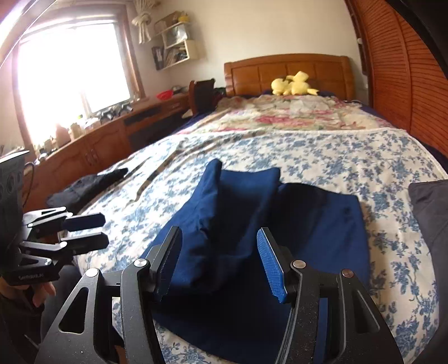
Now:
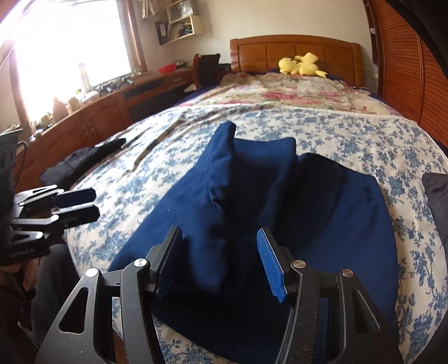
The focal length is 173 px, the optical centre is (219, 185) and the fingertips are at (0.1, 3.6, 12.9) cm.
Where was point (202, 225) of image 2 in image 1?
[191, 247]
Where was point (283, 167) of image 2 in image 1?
[264, 199]
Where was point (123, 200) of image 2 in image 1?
[128, 228]
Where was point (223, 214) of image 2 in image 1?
[208, 240]
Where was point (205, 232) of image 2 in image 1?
[193, 252]
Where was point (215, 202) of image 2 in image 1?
[202, 230]
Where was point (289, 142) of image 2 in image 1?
[272, 172]
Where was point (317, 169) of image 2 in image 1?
[297, 197]
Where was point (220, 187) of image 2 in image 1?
[207, 218]
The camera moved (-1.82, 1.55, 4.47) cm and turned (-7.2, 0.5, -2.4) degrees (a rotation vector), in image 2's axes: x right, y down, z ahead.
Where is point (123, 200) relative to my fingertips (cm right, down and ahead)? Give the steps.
In image 1: (128, 228)
Lens distortion: too large to triangulate
Depth by eye ≈ 30.7 cm
Right of the camera ≈ -19.3 cm
Down from the camera ≈ 3.0 cm
Offset = (right, down, depth) − fingertips = (-19.3, 3.0, 30.7) − (0.1, 3.6, 12.9) = (-19.4, -0.6, 17.8) cm
Would the fingertips close on that exact spot? no
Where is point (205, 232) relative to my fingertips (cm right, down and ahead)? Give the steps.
In image 1: (193, 252)
Lens distortion: too large to triangulate
Depth by eye ≈ 13.5 cm
Right of the camera = (x − centre x) × depth ÷ focal length = (205 − 219) × 13.5 ÷ 173 = -1.1 cm
Down from the camera = (y − centre y) × depth ÷ focal length = (232 − 185) × 13.5 ÷ 173 = 3.7 cm
Offset = (right, down, depth) − fingertips = (-1.1, 3.7, 13.5) − (0.1, 3.6, 12.9) = (-1.2, 0.1, 0.6) cm
Would the fingertips close on that exact spot? maybe
